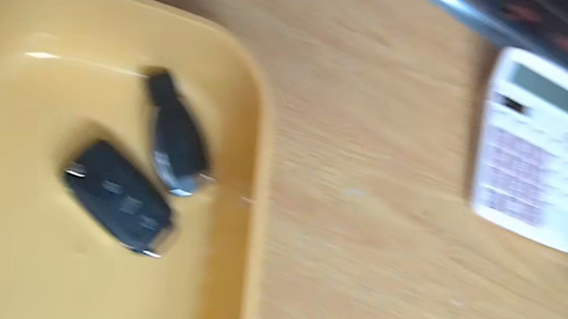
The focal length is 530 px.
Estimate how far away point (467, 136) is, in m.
0.48
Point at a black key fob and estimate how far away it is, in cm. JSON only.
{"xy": [118, 194], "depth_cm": 30.6}
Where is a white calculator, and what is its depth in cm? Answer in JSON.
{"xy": [545, 112], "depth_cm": 49.4}
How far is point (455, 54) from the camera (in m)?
0.51
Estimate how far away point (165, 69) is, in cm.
35.1
